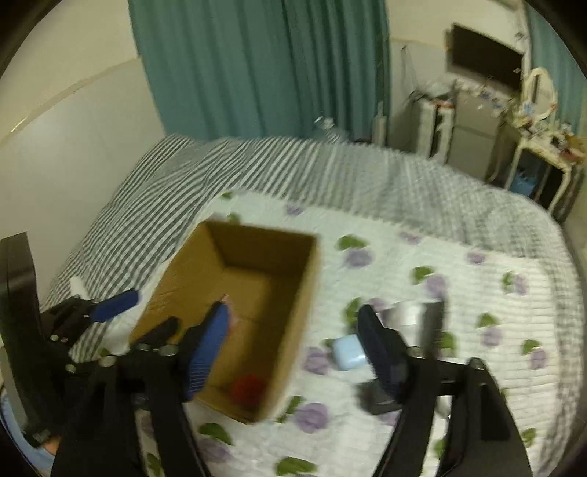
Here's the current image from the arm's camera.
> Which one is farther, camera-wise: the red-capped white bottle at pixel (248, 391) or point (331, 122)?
point (331, 122)
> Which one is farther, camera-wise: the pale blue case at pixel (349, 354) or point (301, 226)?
point (301, 226)
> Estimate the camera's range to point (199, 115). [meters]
1.043 m
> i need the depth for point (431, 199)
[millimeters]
400 mm
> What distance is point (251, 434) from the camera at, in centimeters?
20.2 cm
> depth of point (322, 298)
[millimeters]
337 mm
